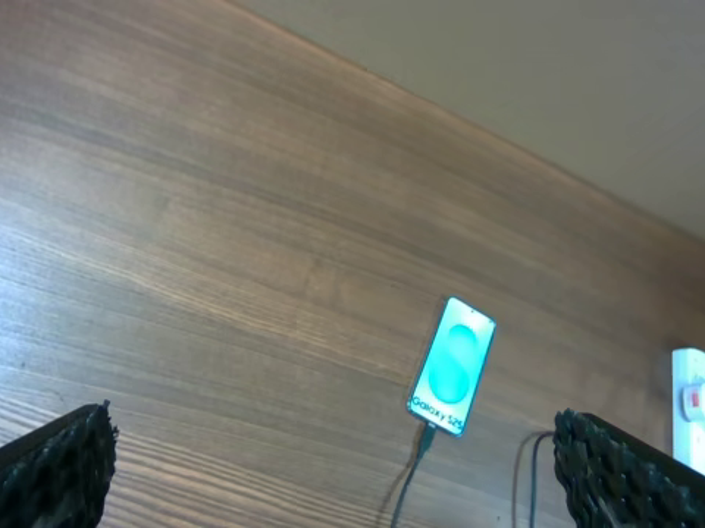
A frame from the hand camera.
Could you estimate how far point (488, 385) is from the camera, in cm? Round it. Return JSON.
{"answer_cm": 55}
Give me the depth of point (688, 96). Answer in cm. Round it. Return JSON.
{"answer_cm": 56}
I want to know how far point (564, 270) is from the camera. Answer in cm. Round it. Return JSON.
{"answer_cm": 65}
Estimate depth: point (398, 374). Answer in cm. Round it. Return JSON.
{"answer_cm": 52}
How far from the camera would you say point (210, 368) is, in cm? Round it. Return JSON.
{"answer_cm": 45}
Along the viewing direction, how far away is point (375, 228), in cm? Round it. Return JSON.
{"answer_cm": 57}
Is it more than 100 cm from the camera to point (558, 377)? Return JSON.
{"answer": false}
